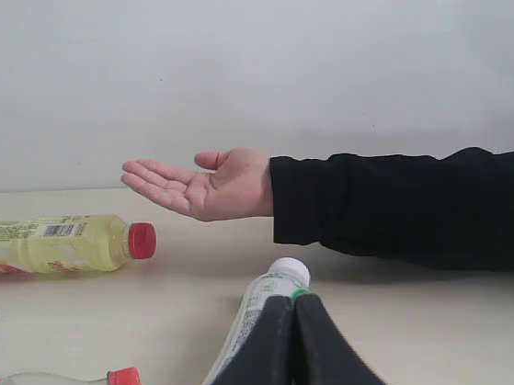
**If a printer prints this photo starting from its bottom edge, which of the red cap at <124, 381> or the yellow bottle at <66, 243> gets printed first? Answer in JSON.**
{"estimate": "the red cap"}

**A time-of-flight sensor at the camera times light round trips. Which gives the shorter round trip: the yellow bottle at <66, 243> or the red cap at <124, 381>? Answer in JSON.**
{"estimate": "the red cap"}

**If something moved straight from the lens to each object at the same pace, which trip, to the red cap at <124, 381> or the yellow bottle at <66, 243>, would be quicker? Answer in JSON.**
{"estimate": "the red cap"}

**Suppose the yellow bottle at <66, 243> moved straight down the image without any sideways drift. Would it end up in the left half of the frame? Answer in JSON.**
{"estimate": "yes"}

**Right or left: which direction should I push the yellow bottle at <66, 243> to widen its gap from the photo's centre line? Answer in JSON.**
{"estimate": "left"}

